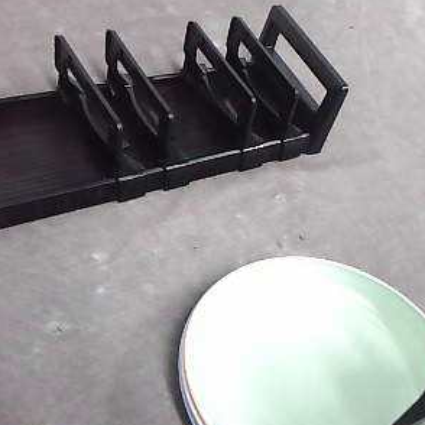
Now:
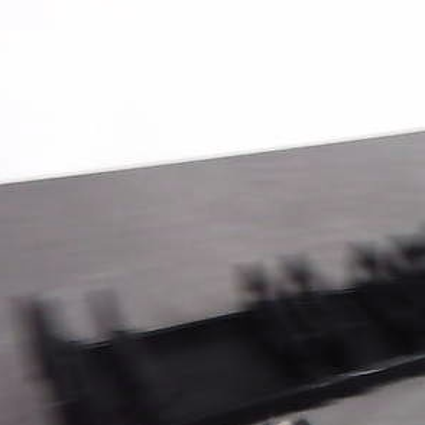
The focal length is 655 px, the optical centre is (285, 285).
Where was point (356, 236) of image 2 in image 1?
[192, 11]
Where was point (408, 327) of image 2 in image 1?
[231, 120]
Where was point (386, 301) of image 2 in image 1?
[212, 90]
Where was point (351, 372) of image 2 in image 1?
[166, 165]
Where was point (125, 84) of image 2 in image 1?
out of view
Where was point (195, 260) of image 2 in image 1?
[0, 25]
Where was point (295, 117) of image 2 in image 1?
out of view
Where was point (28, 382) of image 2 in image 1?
out of view
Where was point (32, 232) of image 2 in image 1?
out of view
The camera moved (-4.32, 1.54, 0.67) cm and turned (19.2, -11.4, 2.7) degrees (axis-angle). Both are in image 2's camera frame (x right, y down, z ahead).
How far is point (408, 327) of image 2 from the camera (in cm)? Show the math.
Match in image 1: (231, 120)
Lens distortion: small
Without the rotation = (231, 120) rotated by (-19.2, 11.4, -2.7) degrees = (360, 343)
Parallax in x = 360 − 408 = -48 px
Pixels from centre = 360 − 285 = 75 px
Depth = (focal length × move right − pixels from centre × move ahead) / parallax = (655 × (-4.32) − 75 × 0.67) / (-48) = (-2829.6 − 50.25) / (-48) = -2879.85 / (-48) = 60.0 cm
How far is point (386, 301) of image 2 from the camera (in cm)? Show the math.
Match in image 1: (212, 90)
Lens distortion: small
Without the rotation = (212, 90) rotated by (-19.2, 11.4, -2.7) degrees = (341, 316)
Parallax in x = 341 − 386 = -45 px
Pixels from centre = 341 − 285 = 56 px
Depth = (focal length × move right − pixels from centre × move ahead) / parallax = (655 × (-4.32) − 56 × 0.67) / (-45) = (-2829.6 − 37.52) / (-45) = -2867.12 / (-45) = 63.7 cm
